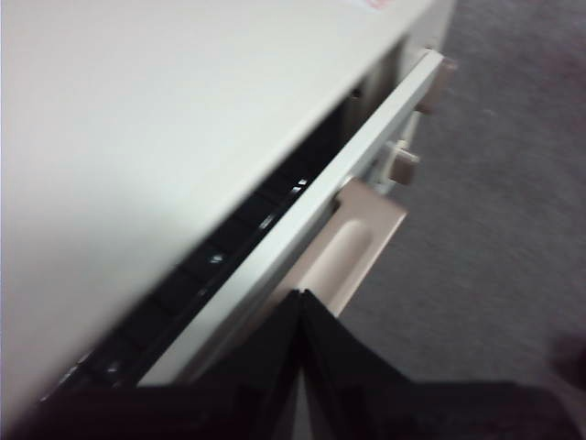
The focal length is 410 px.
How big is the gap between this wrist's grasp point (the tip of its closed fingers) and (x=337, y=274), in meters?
0.023

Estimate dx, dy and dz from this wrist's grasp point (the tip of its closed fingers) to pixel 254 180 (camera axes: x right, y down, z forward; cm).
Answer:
(-1.7, -4.4, 2.3)

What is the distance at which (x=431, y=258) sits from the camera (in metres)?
0.354

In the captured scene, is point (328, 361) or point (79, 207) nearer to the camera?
point (328, 361)

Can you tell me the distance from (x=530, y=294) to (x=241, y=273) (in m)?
0.289

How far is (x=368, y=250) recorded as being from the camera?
14.3 centimetres

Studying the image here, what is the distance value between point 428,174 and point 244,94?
0.280m

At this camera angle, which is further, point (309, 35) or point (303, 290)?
point (309, 35)

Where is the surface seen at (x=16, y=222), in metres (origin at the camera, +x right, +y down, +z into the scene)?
(-0.092, 0.001, 0.136)

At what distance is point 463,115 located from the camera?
1.467 ft

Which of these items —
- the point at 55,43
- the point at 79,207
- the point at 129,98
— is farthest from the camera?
the point at 55,43

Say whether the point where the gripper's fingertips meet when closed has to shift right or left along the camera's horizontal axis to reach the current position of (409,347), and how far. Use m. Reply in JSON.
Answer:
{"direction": "right", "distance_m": 0.081}

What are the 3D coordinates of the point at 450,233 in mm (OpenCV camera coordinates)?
(133, 11, 367)

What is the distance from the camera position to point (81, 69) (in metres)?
0.178

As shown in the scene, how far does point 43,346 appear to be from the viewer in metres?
0.113

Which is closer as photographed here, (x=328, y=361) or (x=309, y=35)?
(x=328, y=361)

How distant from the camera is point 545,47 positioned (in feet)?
1.665

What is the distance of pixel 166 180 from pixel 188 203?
0.043 feet

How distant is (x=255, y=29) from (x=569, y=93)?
1.388ft

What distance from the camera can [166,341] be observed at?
0.580 feet

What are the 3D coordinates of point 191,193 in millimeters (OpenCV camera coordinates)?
(-37, -9, 140)

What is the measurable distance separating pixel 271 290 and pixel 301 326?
4.0 centimetres

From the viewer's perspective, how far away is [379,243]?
14.5cm

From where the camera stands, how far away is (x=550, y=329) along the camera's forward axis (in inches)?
12.55

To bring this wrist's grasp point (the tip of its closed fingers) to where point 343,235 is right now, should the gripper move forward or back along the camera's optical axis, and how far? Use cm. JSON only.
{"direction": "forward", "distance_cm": 2.4}

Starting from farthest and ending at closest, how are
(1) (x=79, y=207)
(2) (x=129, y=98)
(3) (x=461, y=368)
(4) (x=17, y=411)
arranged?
(3) (x=461, y=368), (2) (x=129, y=98), (1) (x=79, y=207), (4) (x=17, y=411)
